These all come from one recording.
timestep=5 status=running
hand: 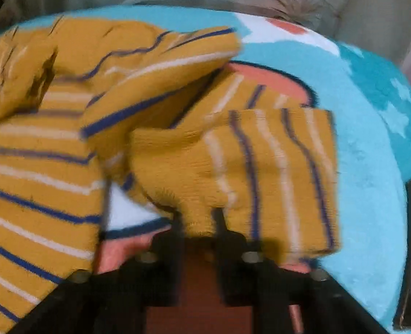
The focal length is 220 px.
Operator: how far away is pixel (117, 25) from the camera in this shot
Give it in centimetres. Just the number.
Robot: 21.7
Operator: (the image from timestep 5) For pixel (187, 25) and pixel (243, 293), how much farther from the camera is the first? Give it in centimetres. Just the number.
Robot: 17.6
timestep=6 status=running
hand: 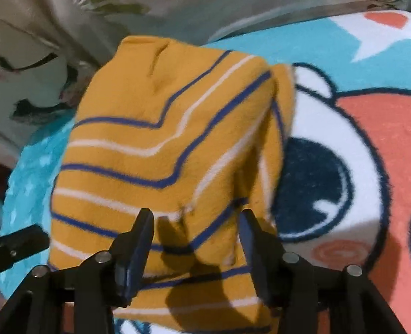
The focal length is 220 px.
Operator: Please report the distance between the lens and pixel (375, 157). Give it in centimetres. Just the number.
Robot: 13.1
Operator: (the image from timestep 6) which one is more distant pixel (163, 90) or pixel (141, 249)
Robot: pixel (163, 90)
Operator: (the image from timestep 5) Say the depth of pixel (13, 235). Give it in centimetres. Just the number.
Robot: 11.3
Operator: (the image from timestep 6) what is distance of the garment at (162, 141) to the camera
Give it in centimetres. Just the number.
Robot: 14.8
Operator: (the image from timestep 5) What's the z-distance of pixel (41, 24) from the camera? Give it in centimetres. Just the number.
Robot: 24.2
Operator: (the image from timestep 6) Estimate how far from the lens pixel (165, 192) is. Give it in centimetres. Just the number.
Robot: 13.8
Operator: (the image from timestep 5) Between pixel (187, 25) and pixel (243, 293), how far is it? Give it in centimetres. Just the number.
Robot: 28.9
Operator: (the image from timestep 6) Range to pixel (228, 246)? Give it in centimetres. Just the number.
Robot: 13.0
